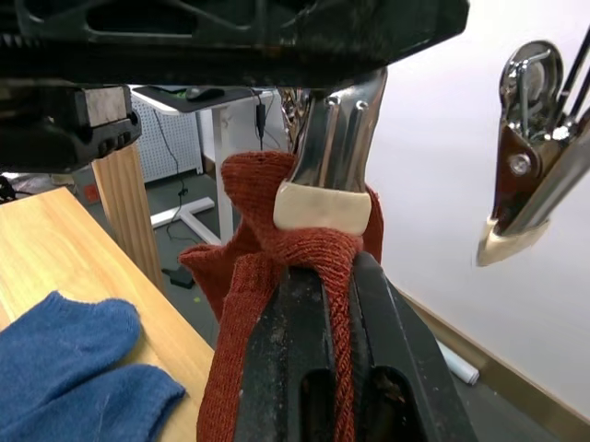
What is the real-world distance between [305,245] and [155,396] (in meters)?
0.222

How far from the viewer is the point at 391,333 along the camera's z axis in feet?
0.207

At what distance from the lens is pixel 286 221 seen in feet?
0.265

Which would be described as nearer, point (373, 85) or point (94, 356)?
point (373, 85)

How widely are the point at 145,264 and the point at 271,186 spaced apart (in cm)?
42.5

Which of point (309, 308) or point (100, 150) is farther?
point (100, 150)

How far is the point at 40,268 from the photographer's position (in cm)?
36.1

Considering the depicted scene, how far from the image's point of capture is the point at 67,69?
6.9 cm

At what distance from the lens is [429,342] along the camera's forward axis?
0.209 feet

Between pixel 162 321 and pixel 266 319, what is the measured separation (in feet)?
0.895

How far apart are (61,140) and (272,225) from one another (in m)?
0.059

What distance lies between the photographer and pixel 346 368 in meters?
0.062

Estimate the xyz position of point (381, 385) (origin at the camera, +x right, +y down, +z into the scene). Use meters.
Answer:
(0.014, 0.028, 0.059)

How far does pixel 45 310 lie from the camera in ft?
0.972

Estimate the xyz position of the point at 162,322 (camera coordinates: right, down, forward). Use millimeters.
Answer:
(-112, 90, 307)

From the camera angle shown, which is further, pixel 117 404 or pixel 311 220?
pixel 117 404

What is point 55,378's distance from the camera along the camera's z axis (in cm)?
25.0

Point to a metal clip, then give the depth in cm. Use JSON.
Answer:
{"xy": [327, 157], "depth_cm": 7.7}

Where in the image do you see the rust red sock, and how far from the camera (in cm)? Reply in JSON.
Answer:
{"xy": [245, 308], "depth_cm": 9.8}
